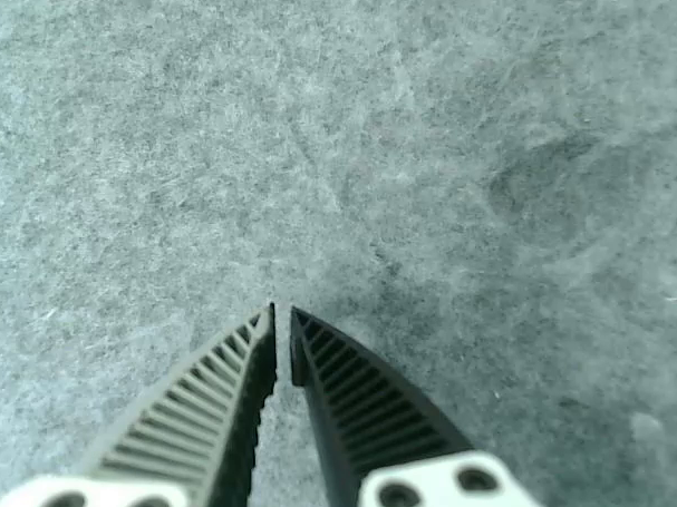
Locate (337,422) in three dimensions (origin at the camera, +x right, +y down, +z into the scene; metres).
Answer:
(0.000, 0.032, 0.094)

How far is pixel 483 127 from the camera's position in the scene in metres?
0.151

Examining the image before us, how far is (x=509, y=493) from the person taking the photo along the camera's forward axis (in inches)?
2.86

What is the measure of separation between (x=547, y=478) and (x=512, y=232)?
0.066 meters

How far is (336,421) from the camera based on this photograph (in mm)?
94

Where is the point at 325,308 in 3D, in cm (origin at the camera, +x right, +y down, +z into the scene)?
(-0.4, 1.6, 14.3)

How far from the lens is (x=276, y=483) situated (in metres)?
0.135

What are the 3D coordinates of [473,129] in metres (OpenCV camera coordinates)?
(0.040, -0.037, 0.151)

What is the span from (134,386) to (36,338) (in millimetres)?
35

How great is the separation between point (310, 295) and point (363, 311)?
1.6 cm

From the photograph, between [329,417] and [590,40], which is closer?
[329,417]

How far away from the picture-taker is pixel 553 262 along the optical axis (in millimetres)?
141

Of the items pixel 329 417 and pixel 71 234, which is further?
pixel 71 234

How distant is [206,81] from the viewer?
0.162m

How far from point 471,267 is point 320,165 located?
54mm

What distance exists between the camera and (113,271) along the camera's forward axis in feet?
0.496

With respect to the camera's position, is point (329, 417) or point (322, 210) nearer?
point (329, 417)

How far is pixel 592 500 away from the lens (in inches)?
5.04

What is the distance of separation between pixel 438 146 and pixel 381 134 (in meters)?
0.017

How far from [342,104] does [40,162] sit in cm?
9.8

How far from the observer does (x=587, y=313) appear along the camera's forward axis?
0.137 m
